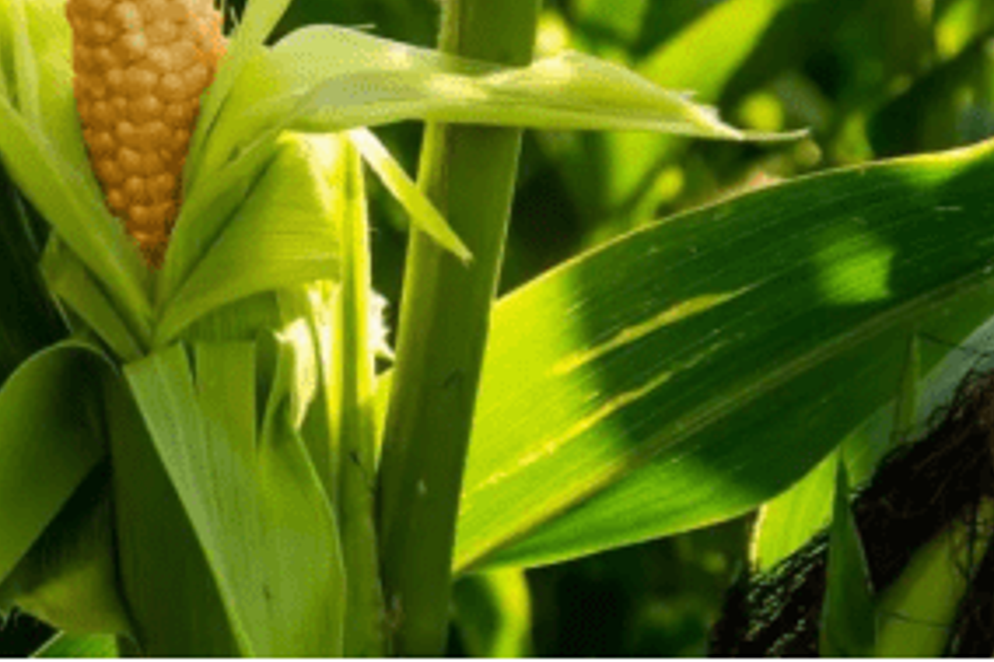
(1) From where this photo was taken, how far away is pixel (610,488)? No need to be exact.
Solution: 110 centimetres
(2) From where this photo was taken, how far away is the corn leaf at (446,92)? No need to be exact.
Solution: 90 centimetres
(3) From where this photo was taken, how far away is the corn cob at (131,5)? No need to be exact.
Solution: 94 centimetres
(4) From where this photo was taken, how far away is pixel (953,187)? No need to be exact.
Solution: 104 centimetres
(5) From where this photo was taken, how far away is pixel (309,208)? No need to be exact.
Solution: 94 centimetres
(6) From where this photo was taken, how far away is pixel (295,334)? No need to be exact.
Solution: 95 centimetres
